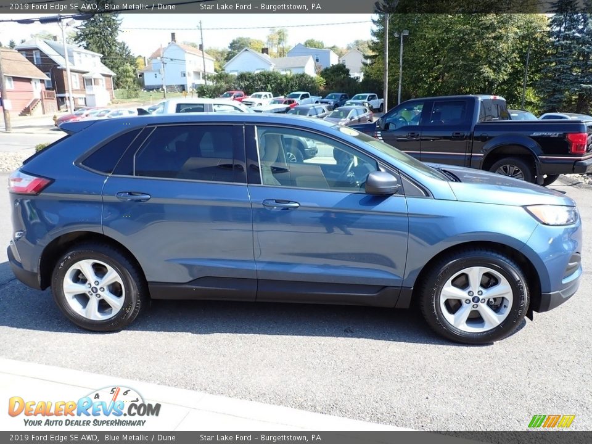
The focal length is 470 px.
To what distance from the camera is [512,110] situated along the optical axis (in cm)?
1741

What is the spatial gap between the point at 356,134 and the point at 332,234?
3.13ft

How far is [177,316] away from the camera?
14.0 ft

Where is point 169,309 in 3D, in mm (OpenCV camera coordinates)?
(-1184, 819, 4430)

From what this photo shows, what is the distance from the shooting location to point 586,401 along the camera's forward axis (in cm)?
299

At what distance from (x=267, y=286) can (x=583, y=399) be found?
2.29 metres

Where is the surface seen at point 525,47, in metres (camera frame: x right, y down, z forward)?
(16.65, -12.68, 34.22)

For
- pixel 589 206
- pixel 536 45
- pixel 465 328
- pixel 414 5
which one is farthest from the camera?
pixel 414 5

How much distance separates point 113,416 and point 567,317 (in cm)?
376

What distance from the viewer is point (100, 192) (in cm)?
379

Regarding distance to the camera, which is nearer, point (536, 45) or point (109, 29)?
point (536, 45)

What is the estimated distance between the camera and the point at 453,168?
474 centimetres

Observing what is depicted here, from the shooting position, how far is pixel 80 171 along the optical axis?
3.89 m

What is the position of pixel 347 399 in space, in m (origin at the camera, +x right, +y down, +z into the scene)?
(0.33, 1.14, 3.03)

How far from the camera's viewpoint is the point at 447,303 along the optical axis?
374 centimetres

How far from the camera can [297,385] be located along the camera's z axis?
319cm

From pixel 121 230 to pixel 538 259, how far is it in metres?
3.23

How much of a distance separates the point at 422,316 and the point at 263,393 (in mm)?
1744

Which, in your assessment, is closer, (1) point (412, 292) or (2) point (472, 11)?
(1) point (412, 292)

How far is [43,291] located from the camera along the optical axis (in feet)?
15.7

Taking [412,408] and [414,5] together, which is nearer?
[412,408]

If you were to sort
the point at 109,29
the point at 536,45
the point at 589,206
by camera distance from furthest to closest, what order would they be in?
the point at 109,29 → the point at 536,45 → the point at 589,206

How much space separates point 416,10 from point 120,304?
43668 mm
